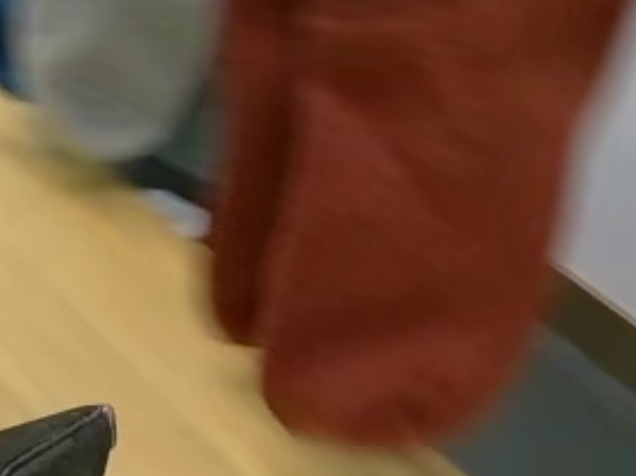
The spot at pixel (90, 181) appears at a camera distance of 16.2 inches.
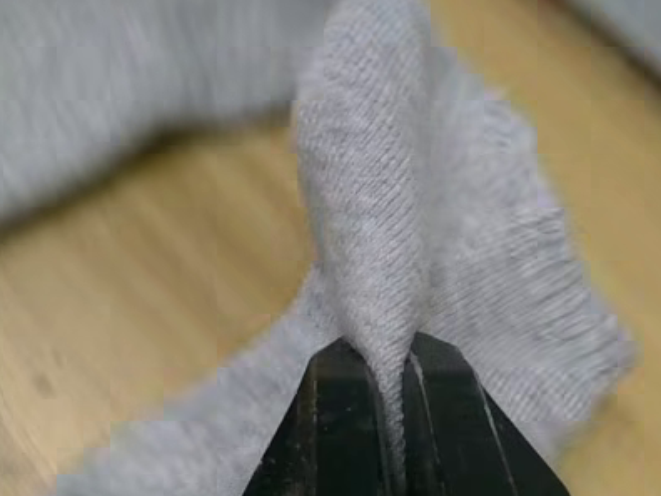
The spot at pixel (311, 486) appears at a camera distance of 2.5 inches.
